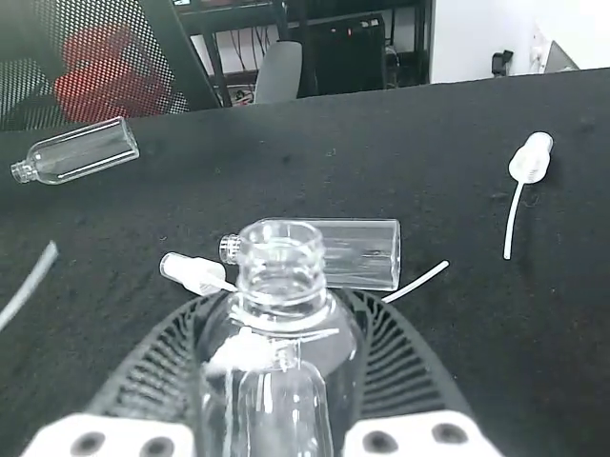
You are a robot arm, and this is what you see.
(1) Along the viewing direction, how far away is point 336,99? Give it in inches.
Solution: 14.4 in
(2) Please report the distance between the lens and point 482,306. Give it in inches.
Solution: 8.6 in
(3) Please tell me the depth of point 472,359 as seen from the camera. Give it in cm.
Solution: 20.3 cm
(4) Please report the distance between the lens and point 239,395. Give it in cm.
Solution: 10.0 cm
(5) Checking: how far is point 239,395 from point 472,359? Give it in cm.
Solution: 14.2 cm
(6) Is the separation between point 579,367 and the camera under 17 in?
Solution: Yes
